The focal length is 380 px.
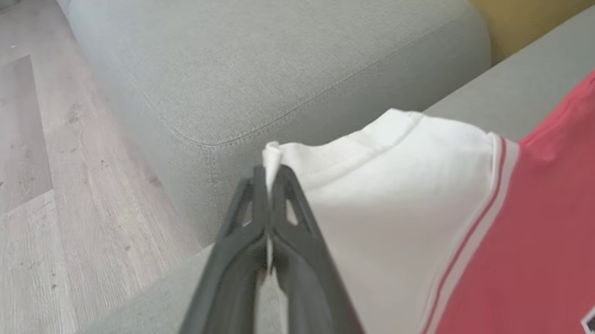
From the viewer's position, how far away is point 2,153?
113.7cm

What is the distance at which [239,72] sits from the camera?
1.717ft

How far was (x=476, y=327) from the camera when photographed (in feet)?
0.642

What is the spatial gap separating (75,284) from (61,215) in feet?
0.754

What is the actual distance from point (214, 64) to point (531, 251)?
1.515ft

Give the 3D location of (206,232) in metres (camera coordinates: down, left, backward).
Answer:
(0.090, 0.124, -0.516)

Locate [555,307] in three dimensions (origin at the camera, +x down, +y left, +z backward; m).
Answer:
(0.072, -0.131, -0.204)

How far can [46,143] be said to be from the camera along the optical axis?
1132 mm

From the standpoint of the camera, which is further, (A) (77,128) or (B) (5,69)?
(B) (5,69)

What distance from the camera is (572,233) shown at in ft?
0.726

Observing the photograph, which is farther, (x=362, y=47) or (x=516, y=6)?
(x=516, y=6)

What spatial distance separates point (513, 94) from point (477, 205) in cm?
25.2

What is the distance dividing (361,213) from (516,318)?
0.106 m

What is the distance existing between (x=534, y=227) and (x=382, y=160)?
0.104m

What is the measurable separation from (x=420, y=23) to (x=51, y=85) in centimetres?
148.1

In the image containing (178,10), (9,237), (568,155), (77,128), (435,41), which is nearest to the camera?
(568,155)

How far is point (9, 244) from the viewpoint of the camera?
0.846 m

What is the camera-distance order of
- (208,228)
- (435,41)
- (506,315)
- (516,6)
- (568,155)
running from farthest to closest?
(516,6) → (435,41) → (208,228) → (568,155) → (506,315)

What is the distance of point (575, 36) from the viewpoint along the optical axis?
453 millimetres

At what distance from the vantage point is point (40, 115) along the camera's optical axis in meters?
1.277

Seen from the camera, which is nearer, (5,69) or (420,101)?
(420,101)

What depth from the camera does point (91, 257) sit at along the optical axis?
2.565 feet

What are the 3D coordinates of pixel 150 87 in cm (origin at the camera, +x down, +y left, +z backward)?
(-12.7, 23.3, -57.7)
